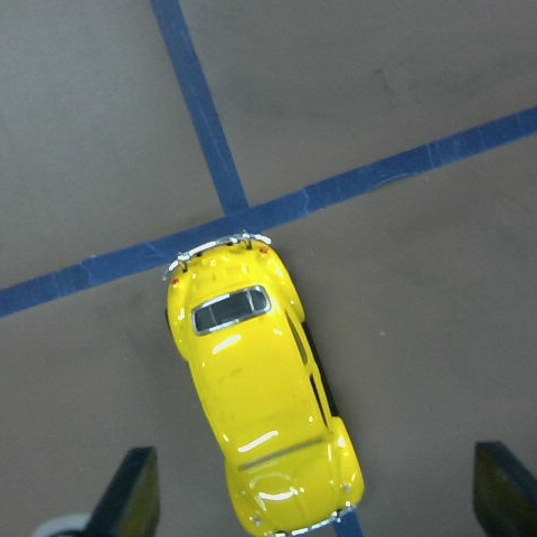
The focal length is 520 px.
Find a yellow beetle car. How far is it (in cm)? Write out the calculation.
Location: (235, 312)
Endpoints: (202, 407), (318, 365)
Apparent size = √((318 − 202)² + (407 − 365)²) = 123 px
True size ≈ 4.2 cm
Distance = focal length × true size ÷ apparent size = 520 × 4.2 ÷ 123 = 17.8 cm
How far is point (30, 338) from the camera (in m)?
0.199
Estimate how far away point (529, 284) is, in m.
0.201
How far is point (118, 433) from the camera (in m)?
0.201
